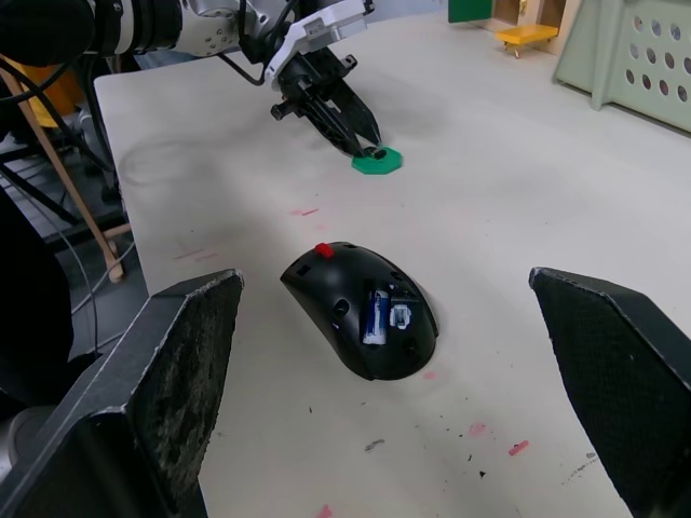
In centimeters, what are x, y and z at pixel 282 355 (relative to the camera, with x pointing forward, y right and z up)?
(24.3, -3.5, -5.6)

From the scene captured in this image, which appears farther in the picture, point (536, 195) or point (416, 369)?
point (536, 195)

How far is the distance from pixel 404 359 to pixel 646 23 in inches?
16.14

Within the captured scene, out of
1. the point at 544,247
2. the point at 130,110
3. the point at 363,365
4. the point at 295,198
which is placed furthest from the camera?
the point at 130,110

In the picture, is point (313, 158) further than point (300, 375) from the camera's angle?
Yes

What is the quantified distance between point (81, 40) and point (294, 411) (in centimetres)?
29.5

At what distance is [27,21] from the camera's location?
27.1cm

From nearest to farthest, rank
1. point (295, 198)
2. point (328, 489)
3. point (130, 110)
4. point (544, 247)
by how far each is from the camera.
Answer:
point (328, 489) → point (544, 247) → point (295, 198) → point (130, 110)

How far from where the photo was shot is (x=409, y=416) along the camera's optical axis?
0.208m

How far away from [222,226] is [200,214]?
0.030 m

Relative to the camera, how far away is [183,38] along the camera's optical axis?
0.370 meters

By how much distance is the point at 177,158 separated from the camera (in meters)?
0.432

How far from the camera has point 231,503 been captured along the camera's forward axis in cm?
18.3

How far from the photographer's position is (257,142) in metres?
0.441

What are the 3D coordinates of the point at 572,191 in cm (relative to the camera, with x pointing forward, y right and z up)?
(33.9, 18.3, 5.3)

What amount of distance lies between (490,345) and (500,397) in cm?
3.2

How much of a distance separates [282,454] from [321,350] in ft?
0.203

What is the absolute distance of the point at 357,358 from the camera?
223 mm

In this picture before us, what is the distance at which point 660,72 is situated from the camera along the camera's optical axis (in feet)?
1.311

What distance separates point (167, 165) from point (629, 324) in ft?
1.409

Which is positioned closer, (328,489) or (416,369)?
(328,489)

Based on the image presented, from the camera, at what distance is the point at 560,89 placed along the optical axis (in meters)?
0.493

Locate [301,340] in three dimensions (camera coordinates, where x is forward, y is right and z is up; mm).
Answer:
(250, -25, -49)
